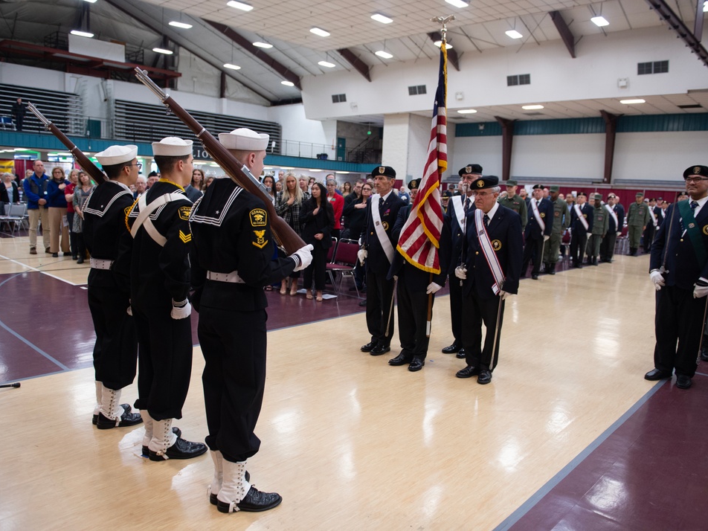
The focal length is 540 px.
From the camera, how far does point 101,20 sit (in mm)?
25335

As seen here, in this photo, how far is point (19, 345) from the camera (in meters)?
5.06

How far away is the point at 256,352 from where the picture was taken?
2.58 metres

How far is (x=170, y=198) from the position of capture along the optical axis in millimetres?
2876

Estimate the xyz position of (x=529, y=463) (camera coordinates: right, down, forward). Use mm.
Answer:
(1060, 1200, 3233)

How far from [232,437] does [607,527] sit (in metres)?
1.89

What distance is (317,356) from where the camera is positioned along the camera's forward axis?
514cm

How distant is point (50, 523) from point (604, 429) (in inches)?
135

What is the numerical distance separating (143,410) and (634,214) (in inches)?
629

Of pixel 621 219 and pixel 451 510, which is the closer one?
pixel 451 510

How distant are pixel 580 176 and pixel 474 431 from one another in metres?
22.5

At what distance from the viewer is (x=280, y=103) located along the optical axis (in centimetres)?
3195

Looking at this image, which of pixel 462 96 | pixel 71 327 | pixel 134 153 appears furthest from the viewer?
pixel 462 96

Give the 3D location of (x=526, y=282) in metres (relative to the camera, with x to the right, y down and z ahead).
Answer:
(3.30, 0.32, 10.24)

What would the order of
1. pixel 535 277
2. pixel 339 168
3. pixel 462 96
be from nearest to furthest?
pixel 535 277, pixel 462 96, pixel 339 168

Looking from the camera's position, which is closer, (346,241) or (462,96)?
(346,241)

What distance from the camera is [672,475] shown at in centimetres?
319

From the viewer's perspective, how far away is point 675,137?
20.9m

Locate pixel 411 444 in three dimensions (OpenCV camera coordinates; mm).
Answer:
(368, 1142, 3415)

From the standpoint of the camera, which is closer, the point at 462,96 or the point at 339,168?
the point at 462,96

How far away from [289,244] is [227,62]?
2873 cm

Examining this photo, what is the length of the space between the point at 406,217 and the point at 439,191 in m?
0.39

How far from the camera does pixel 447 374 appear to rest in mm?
4861
